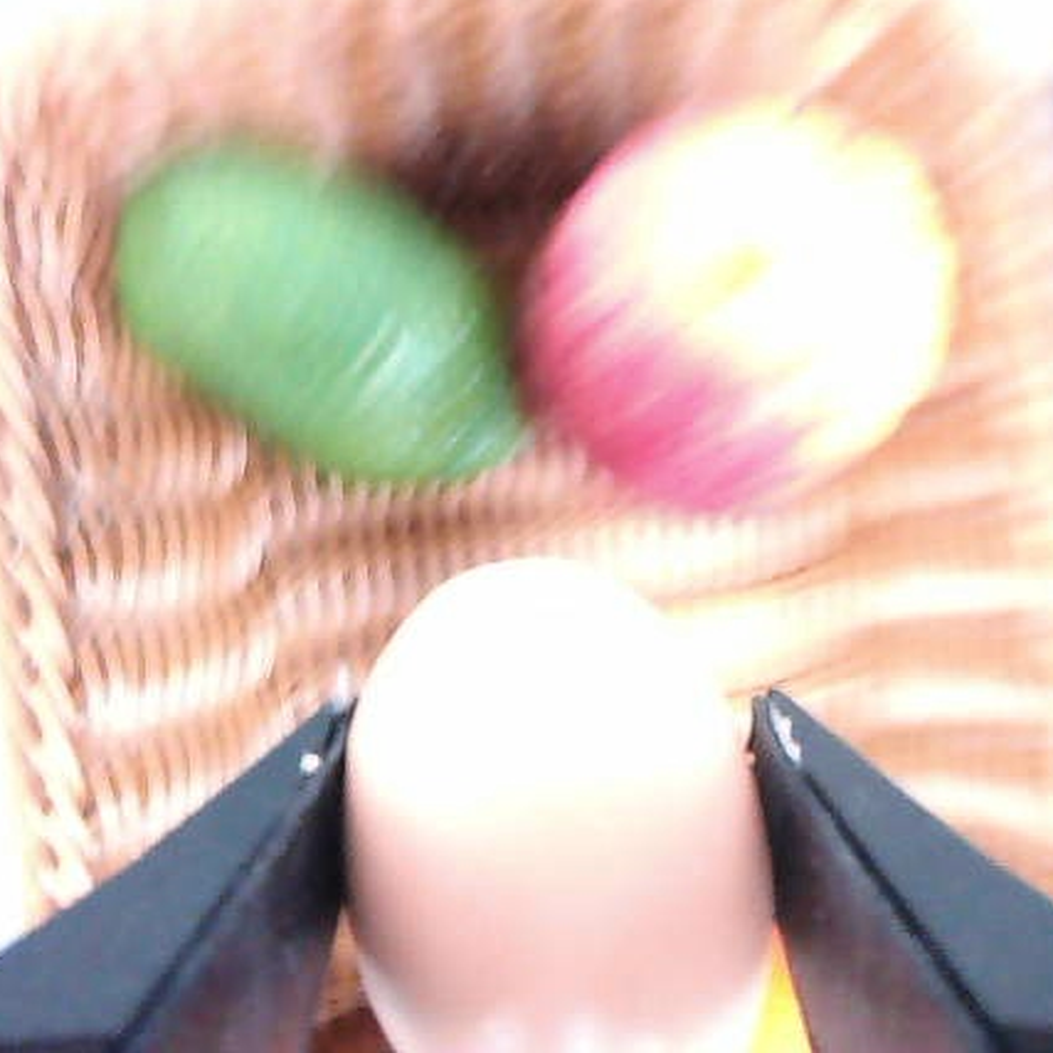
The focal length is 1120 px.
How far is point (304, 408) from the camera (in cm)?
20.2
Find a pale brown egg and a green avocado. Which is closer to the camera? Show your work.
Pale brown egg: pixel (561, 861), depth ≈ 10.2 cm
Green avocado: pixel (284, 282), depth ≈ 19.6 cm
Comparison: 10.2 < 19.6
Closer: pale brown egg
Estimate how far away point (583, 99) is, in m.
0.23
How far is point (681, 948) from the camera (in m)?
0.10
